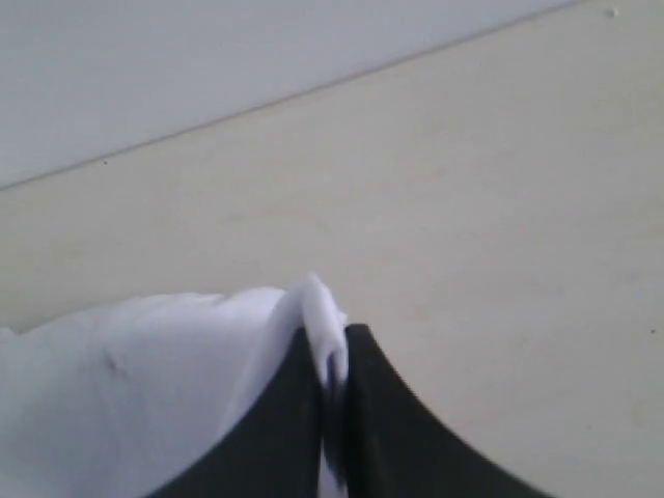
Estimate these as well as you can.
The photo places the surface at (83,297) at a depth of 10.4 in.
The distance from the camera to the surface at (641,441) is 6.9 in.
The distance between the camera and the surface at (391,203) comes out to 9.0 in.
